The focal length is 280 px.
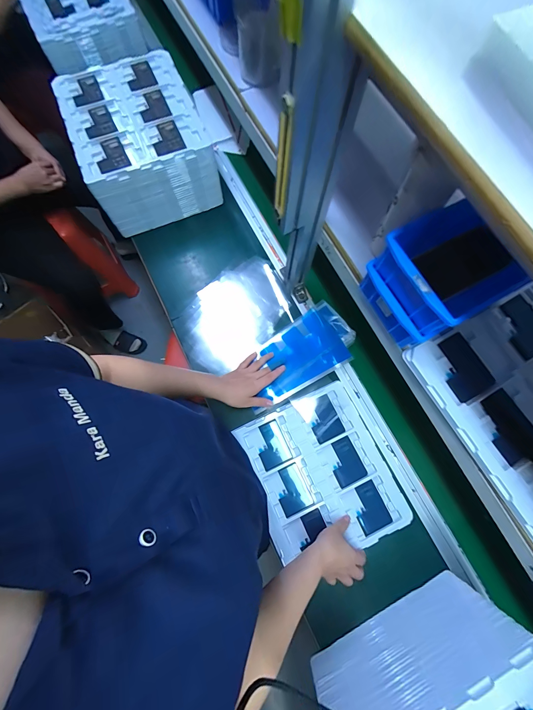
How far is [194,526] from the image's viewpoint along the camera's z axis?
237 millimetres

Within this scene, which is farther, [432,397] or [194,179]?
[194,179]

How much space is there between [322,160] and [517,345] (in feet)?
1.317

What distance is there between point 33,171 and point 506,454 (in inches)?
53.56

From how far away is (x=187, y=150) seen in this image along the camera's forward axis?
23.71 inches

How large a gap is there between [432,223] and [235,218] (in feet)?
1.861

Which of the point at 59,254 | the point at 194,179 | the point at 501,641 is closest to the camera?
the point at 501,641

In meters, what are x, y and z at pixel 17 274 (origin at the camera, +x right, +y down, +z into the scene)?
(-0.913, -0.295, 1.029)

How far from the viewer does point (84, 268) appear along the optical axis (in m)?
1.124

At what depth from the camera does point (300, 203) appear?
0.414 m

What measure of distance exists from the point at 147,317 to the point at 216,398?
1019 millimetres

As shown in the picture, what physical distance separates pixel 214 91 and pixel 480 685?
1.384 metres

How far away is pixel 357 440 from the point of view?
0.611 metres

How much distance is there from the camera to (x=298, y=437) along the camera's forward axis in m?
0.613

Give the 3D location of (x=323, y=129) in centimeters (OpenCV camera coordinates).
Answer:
(6.4, -25.5, 31.7)

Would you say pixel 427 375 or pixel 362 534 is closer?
pixel 427 375

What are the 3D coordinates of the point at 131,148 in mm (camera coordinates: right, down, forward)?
(-304, -467, 633)

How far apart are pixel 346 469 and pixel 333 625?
11.47 inches

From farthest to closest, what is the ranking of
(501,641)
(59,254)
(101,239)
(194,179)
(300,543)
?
(101,239) > (59,254) > (194,179) > (300,543) > (501,641)

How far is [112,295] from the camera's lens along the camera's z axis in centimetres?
133.7

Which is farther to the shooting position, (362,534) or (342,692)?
(362,534)

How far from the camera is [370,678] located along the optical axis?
1.431 feet

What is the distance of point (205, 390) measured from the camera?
524 mm
